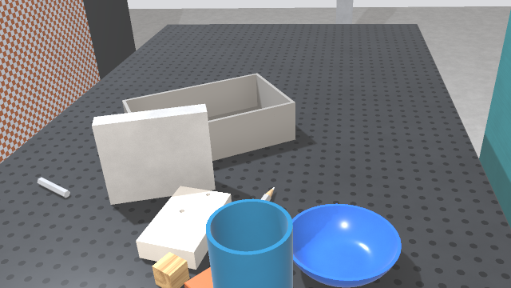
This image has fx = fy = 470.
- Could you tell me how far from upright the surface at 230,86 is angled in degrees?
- around 0°
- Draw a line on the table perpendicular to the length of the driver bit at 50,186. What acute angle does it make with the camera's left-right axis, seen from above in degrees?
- around 53°
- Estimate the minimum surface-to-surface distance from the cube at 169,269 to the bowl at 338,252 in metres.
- around 0.086 m
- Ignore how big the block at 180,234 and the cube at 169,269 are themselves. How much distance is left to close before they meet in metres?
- around 0.006 m
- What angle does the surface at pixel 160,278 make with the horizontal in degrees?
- around 90°
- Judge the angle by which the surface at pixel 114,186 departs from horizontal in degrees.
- around 90°
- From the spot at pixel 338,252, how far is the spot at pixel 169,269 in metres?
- around 0.153 m
